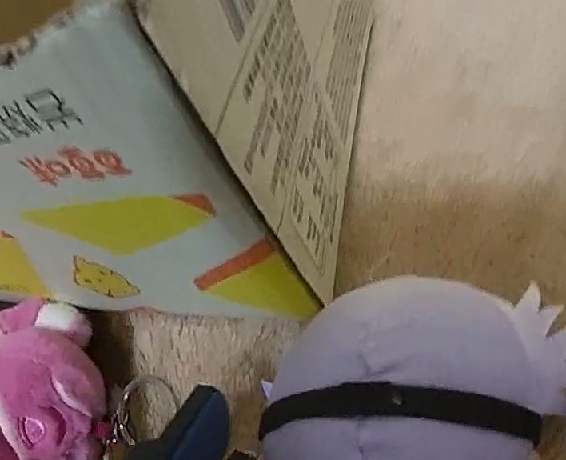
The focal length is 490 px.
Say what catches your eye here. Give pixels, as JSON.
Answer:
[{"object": "cardboard box", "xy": [83, 176]}]

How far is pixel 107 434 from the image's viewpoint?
0.527ft

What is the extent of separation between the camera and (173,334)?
0.550ft

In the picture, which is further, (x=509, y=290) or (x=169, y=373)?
(x=169, y=373)

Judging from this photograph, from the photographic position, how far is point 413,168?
0.547ft

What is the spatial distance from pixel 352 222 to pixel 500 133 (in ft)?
0.204

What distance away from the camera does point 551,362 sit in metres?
0.104

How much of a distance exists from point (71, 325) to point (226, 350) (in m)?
0.064

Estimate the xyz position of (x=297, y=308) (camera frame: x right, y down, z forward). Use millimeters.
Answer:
(4, 23, 147)

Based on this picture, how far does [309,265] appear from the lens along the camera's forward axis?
0.136 metres

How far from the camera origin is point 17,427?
5.48 inches

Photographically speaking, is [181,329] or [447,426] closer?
[447,426]

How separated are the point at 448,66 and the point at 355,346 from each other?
0.131 metres

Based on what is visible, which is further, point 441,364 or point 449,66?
point 449,66

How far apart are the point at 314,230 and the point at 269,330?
39mm

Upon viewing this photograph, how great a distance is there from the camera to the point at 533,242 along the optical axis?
5.50 inches

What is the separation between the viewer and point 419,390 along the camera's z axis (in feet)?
0.307

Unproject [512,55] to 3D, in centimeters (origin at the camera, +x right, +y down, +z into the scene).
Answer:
(9.0, -7.3, 17.7)
